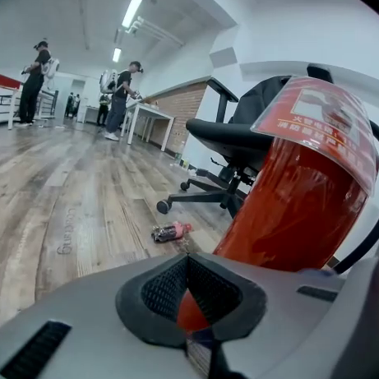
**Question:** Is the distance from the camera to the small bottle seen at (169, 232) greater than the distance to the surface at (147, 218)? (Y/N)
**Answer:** N

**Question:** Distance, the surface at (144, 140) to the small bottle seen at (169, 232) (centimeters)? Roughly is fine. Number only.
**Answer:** 349

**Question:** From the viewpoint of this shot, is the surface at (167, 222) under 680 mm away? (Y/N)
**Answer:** Y

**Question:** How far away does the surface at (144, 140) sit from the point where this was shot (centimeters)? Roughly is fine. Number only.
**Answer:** 329

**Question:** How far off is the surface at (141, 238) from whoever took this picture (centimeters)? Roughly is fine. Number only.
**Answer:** 38

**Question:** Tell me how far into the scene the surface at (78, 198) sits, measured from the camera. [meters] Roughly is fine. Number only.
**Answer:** 0.41

